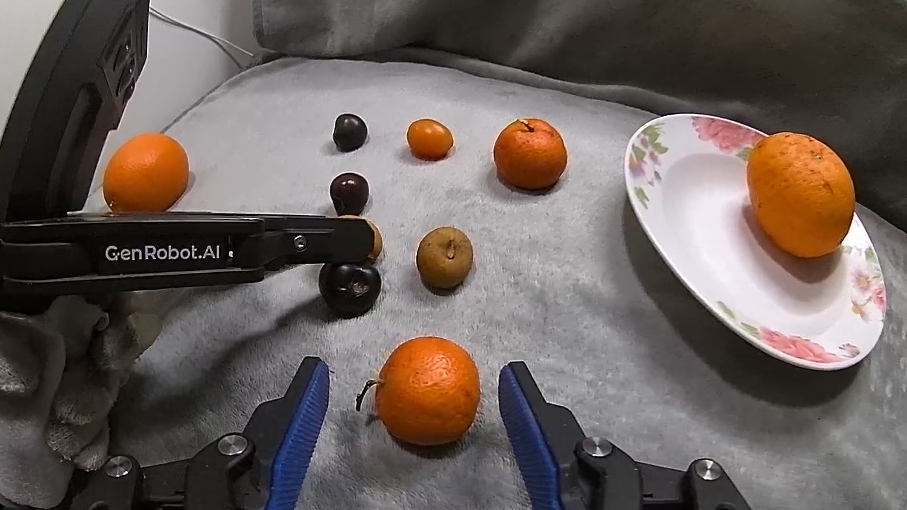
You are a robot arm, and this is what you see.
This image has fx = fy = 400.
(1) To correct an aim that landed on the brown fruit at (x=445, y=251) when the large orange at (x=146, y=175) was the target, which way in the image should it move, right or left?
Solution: left
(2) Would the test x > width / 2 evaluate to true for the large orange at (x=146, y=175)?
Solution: no
